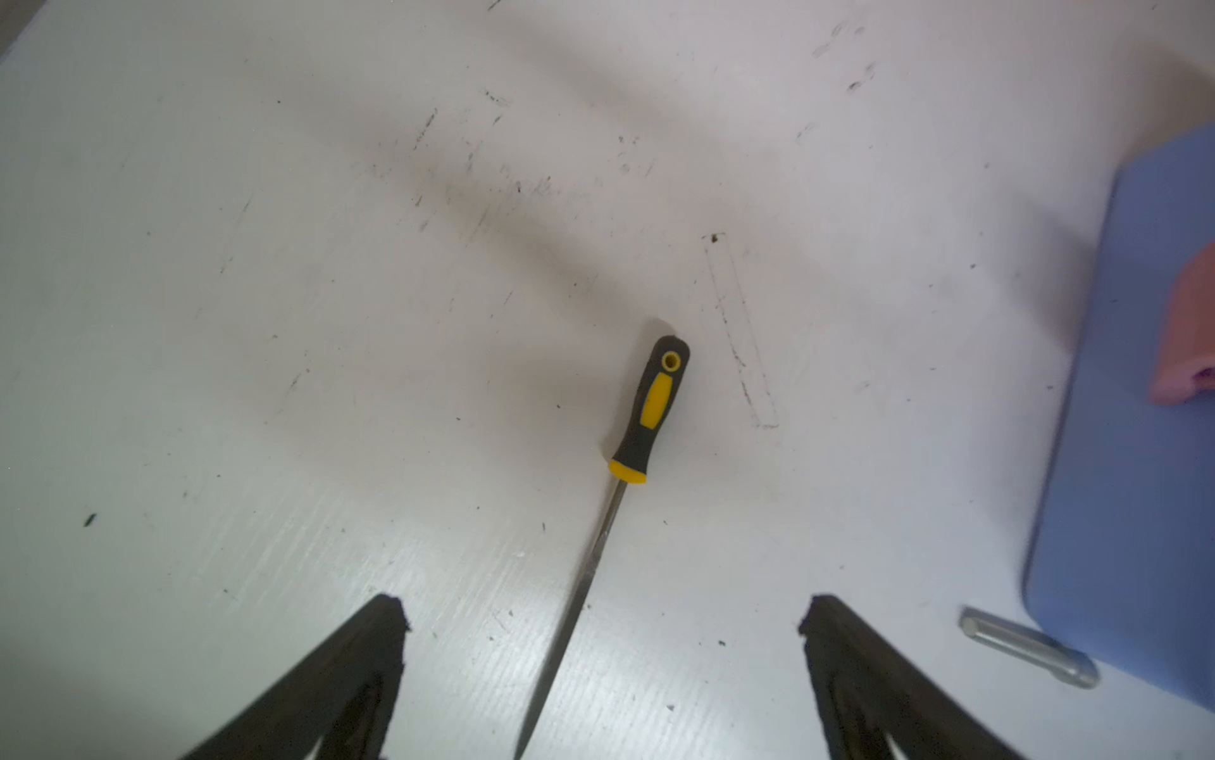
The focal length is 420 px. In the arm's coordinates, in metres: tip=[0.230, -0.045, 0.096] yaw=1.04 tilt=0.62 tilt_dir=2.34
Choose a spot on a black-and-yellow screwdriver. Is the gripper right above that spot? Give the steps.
Black-and-yellow screwdriver: at (650, 408)
Where the gripper would land: (564, 536)
Gap right in the image: about 0.034 m
Gap up in the image: about 0.049 m
Image right, in the arm's axes = (cos(yaw), sin(yaw)) = (cos(1.04), sin(1.04)) = (0.506, 0.862)
Image up, in the arm's axes = (-sin(yaw), cos(yaw)) = (-0.862, 0.506)
Move = gap right * image right + gap up * image up = 0.034 * (0.506, 0.862) + 0.049 * (-0.862, 0.506) = (-0.025, 0.054) m
Target = tip + move = (0.230, -0.045) + (-0.025, 0.054) = (0.205, 0.009) m
Length of the move = sqrt((-0.025)^2 + 0.054^2) = 0.060 m
Lined up (within 0.02 m)? 0.060 >= 0.02, so no
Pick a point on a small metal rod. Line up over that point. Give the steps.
Small metal rod: at (1026, 648)
Where the gripper would land: (564, 536)
Gap right in the image: about 0.220 m
Gap up in the image: about -0.056 m
Image right, in the arm's axes = (cos(yaw), sin(yaw)) = (cos(1.04), sin(1.04)) = (0.506, 0.862)
Image up, in the arm's axes = (-sin(yaw), cos(yaw)) = (-0.862, 0.506)
Move = gap right * image right + gap up * image up = 0.220 * (0.506, 0.862) + (-0.056) * (-0.862, 0.506) = (0.160, 0.161) m
Target = tip + move = (0.230, -0.045) + (0.160, 0.161) = (0.390, 0.116) m
Length of the move = sqrt(0.160^2 + 0.161^2) = 0.227 m
Lined up before moving (within 0.02 m)? 0.227 >= 0.02, so no
